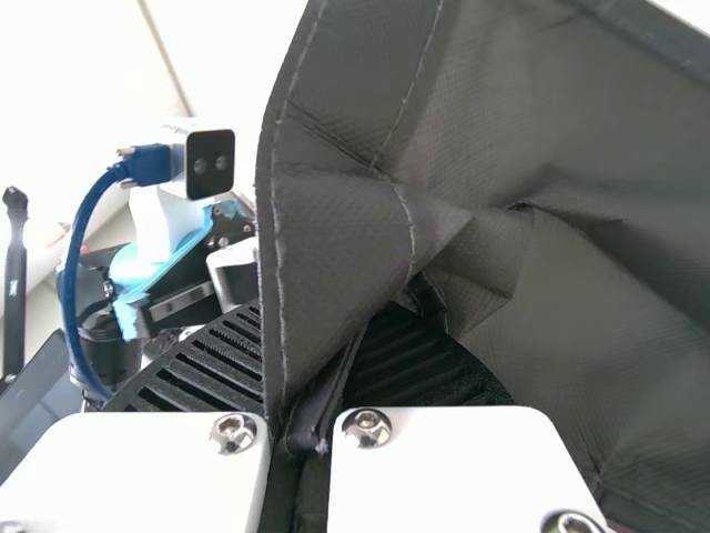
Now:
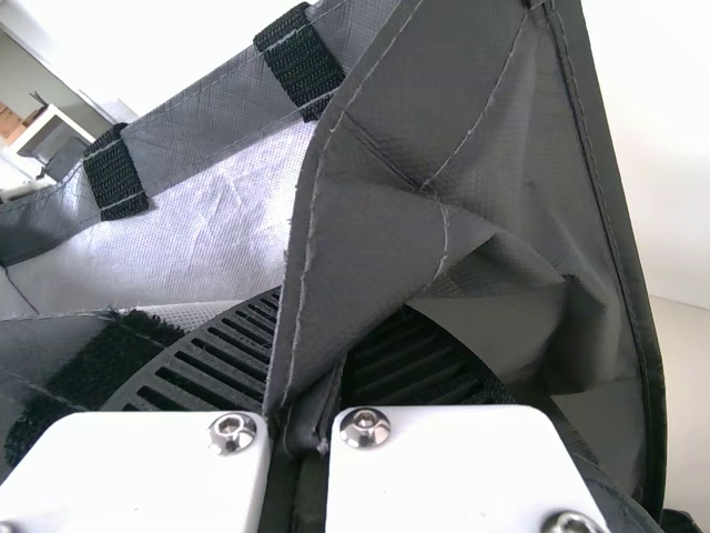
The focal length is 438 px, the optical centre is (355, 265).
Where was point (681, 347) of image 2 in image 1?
out of view
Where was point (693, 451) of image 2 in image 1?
out of view
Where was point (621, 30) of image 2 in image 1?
out of view
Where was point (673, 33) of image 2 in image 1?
out of view
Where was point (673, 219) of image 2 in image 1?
out of view
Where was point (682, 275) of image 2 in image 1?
out of view
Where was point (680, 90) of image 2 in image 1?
out of view
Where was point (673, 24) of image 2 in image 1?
out of view
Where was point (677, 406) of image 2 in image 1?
out of view
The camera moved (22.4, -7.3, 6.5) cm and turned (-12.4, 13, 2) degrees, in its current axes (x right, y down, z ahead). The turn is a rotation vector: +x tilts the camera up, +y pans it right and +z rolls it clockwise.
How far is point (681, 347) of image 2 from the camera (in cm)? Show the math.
Same point in image 1: out of view, so can't triangulate
Estimated depth: about 32.2 cm
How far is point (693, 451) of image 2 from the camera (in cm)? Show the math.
Same point in image 1: out of view, so can't triangulate
Estimated depth: about 27.9 cm
